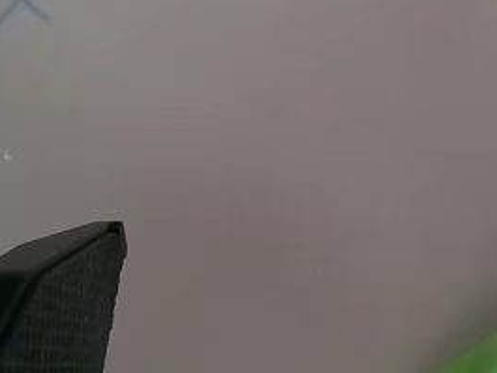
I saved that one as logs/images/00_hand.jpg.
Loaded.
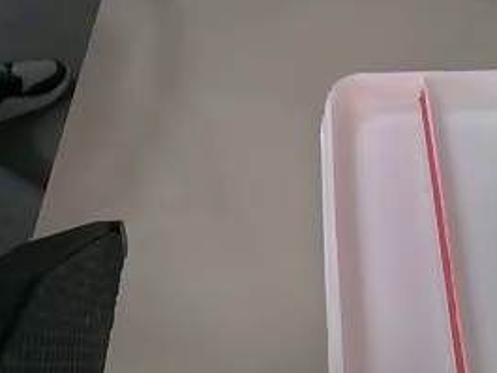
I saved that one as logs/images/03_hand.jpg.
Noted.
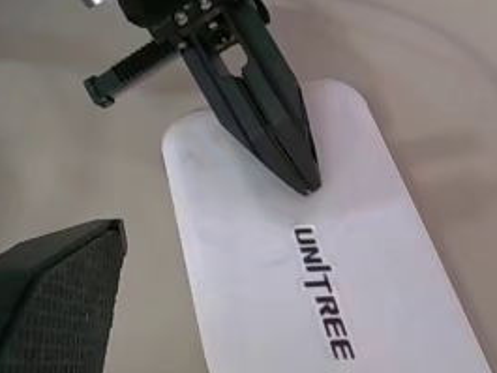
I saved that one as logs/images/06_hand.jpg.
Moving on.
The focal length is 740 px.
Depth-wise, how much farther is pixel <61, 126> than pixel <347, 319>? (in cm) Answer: 8.0
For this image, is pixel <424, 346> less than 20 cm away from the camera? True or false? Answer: False.
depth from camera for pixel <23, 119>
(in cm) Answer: 35.2
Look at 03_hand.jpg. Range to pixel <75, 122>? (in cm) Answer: 30.7
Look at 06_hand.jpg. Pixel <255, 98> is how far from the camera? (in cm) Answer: 27.8
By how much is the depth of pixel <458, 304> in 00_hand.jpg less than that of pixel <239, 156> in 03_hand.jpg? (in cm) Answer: 9.1
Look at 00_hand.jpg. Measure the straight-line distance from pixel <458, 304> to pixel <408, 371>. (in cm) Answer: 2.3
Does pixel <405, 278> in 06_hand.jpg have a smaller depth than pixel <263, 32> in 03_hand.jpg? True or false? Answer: True.
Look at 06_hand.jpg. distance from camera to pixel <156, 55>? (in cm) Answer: 28.6
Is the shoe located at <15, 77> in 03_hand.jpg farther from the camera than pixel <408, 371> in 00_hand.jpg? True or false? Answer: True.
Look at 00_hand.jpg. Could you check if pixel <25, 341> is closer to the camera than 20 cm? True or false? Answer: True.
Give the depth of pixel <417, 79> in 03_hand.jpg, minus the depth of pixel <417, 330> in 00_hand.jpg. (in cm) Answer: 9.2
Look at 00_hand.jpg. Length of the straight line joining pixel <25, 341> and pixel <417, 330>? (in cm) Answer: 13.8
